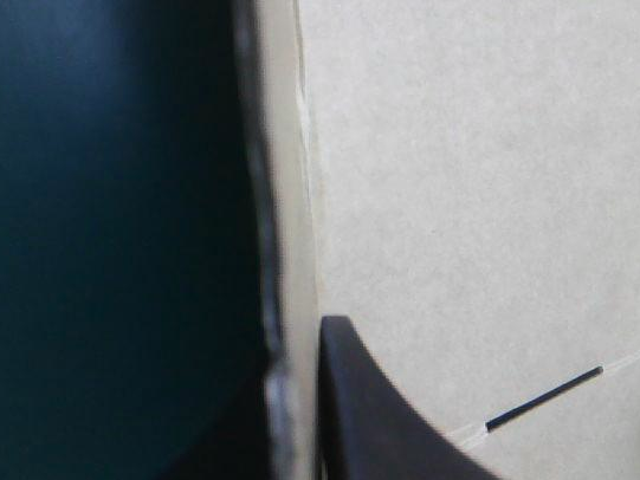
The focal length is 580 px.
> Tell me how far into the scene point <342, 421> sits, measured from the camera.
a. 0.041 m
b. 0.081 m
b
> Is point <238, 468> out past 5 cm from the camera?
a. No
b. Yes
b
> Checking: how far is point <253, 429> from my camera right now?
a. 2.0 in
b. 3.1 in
b
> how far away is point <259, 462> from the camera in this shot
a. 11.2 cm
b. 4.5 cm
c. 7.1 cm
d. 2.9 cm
c
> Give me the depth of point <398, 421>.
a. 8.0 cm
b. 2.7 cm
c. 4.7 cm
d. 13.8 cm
a
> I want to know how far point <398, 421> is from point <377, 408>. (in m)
0.004 m
